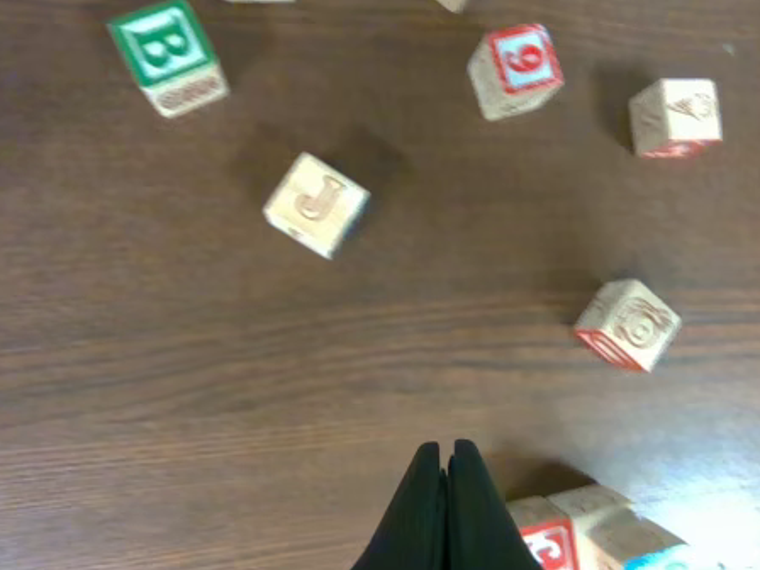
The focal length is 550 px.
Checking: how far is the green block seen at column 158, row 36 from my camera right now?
21 cm.
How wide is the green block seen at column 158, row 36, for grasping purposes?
3 cm.
